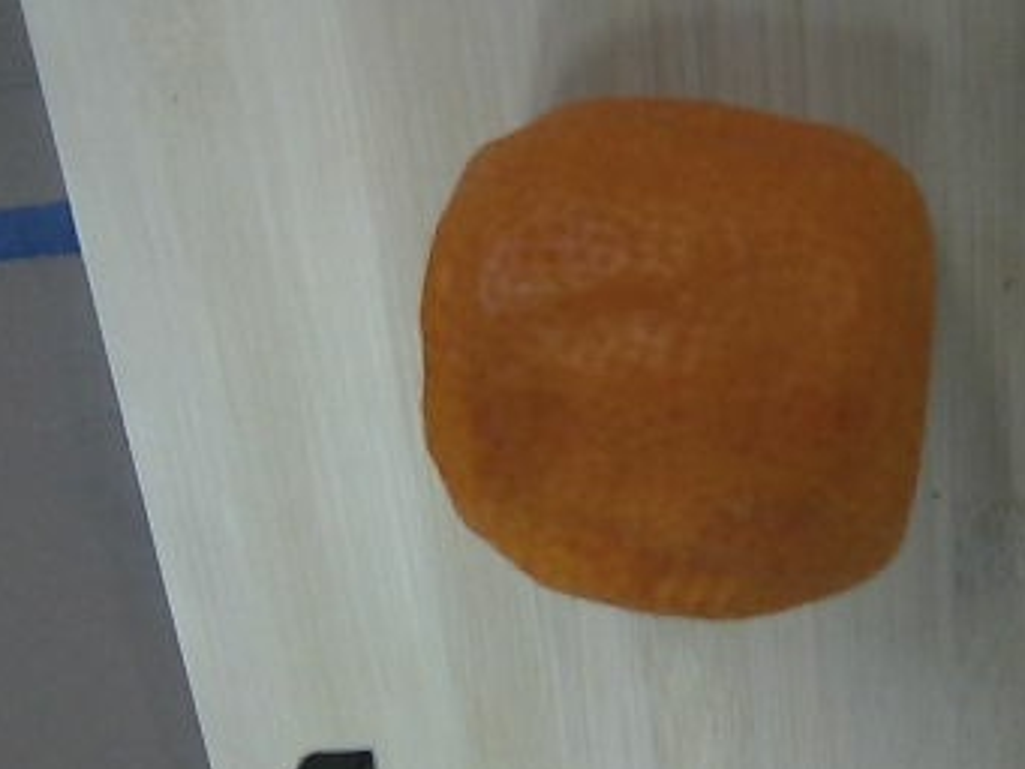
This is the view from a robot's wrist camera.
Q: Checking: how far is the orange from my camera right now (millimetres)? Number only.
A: 166
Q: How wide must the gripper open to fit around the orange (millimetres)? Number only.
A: 64
